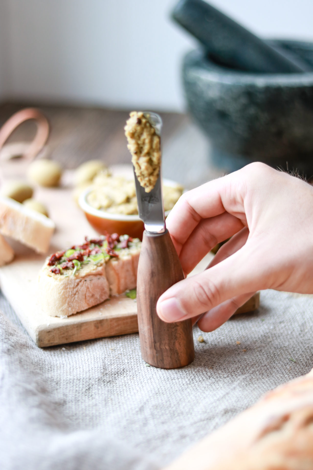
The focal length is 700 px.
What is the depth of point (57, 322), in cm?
44.3
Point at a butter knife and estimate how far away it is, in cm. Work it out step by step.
Position in the image: (158, 281)
Edges: (145, 113), (166, 367)
Span in pixels = √((166 − 145)² + (367 − 113)²) = 255 px
Real span ≈ 14.7 cm
Depth = focal length × real span / span in pixels = 700 × 14.7 / 255 = 40.4 cm
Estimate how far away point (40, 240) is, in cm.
53.5
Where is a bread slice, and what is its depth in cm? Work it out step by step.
Position in the image: (88, 274)
Edges: (39, 299), (139, 248)
Span in pixels = √((139 − 39)² + (299 − 248)²) = 112 px
Real span ≈ 7.5 cm
Depth = focal length × real span / span in pixels = 700 × 7.5 / 112 = 46.9 cm
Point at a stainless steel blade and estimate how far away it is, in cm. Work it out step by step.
Position in the image: (155, 196)
Edges: (151, 112), (151, 232)
Span in pixels = 232 − 112 = 120 px
Real span ≈ 6.6 cm
Depth = focal length × real span / span in pixels = 700 × 6.6 / 120 = 38.5 cm
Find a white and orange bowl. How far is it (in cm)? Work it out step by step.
Position in the image: (113, 219)
Edges: (86, 217), (166, 216)
Span in pixels = √((166 − 86)² + (217 − 216)²) = 80 px
Real span ≈ 6.3 cm
Depth = focal length × real span / span in pixels = 700 × 6.3 / 80 = 55.1 cm
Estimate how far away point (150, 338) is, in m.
0.41
